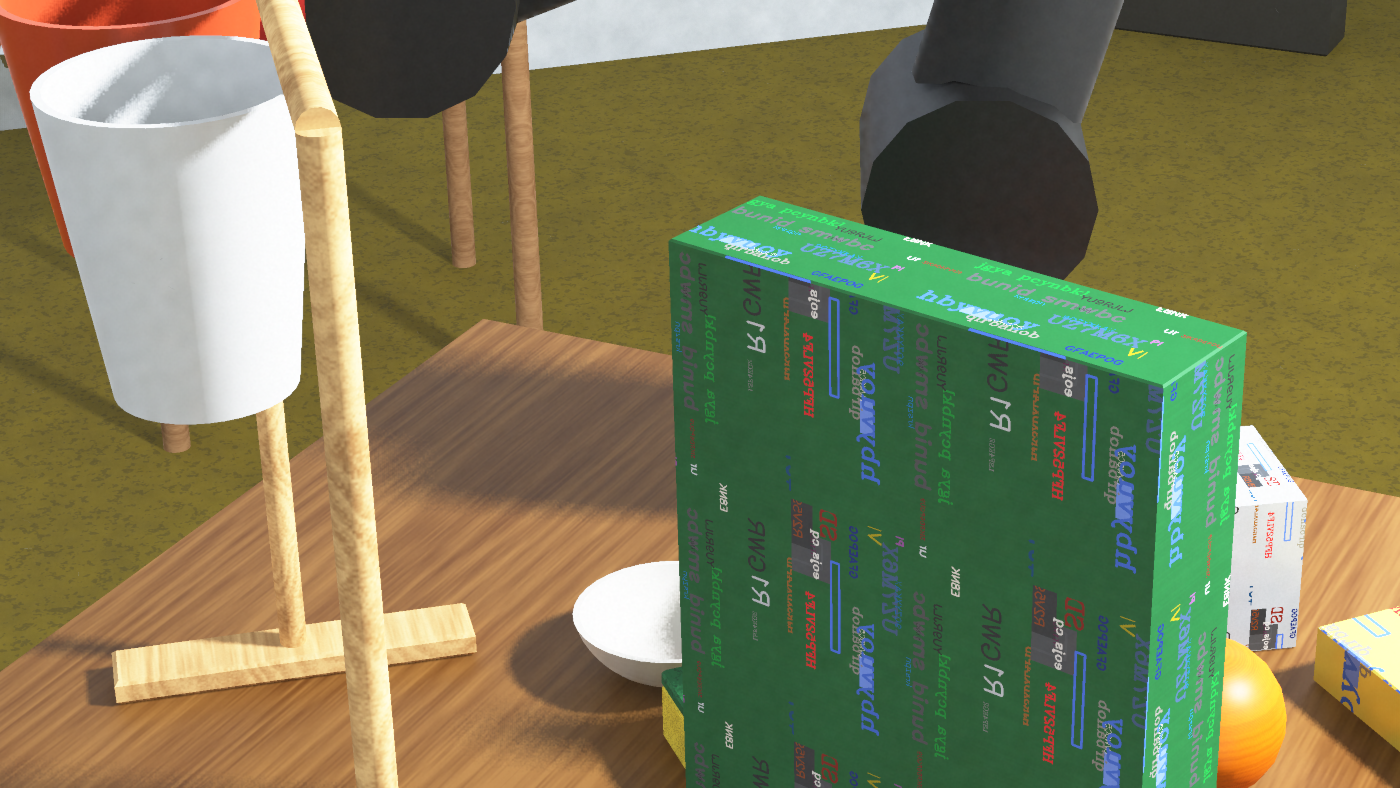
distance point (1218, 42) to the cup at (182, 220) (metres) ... 3.3
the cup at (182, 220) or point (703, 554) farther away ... point (703, 554)
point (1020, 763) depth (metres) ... 1.0
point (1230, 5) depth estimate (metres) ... 3.9
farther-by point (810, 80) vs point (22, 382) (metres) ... 0.8
